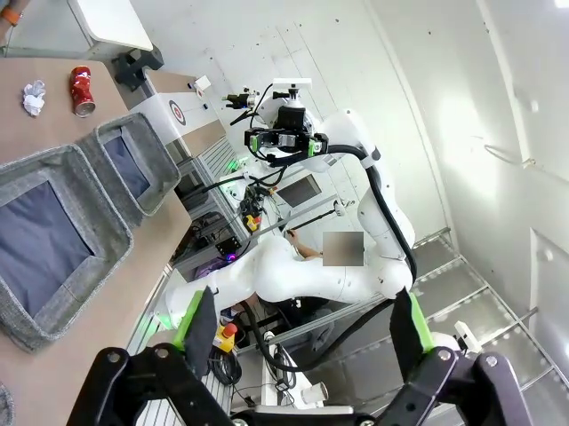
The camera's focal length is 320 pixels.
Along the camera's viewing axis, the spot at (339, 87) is 2735mm out.
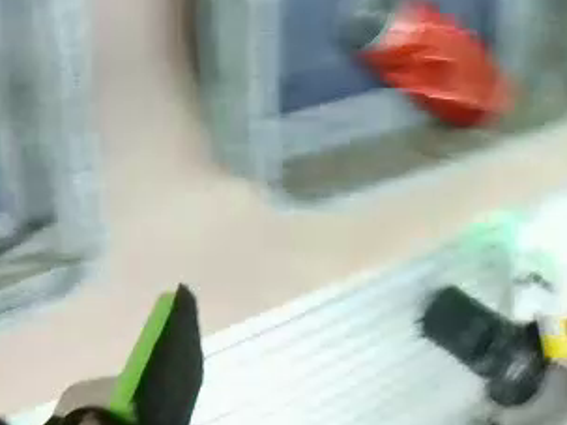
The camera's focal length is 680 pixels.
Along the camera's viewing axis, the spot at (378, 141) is 494mm out.
